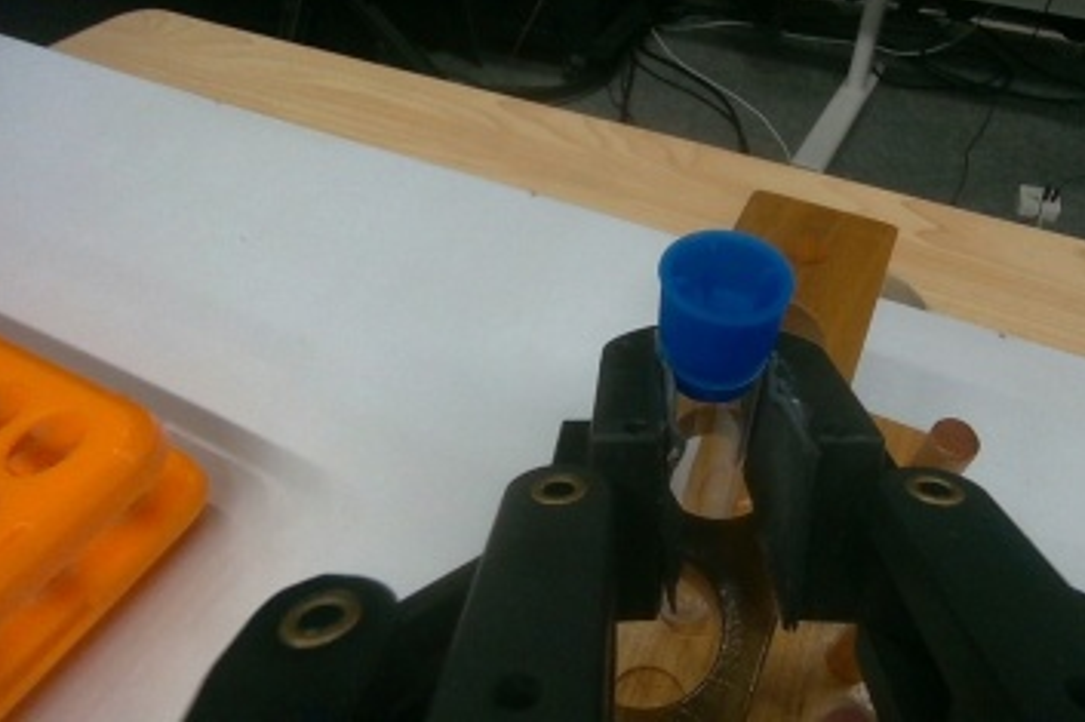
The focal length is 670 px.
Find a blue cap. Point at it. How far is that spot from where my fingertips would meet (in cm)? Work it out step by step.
Where the fingertips would meet: at (694, 391), depth ~ 11.2 cm
Blue cap: at (726, 271), depth ~ 7.3 cm
Forward = object depth - fingertip depth = 7.3 - 11.2 = -3.9 cm
Right of the fingertips ~ 0.1 cm
Down from the fingertips ~ -1.5 cm
Straight-line distance = sqrt(forward**2 + right**2 + down**2) = sqrt((-3.9)**2 + 0.1**2 + (-1.5)**2) = 4.2 cm
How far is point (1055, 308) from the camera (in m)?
0.279
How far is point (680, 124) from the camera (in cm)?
149.1
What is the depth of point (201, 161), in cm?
32.1
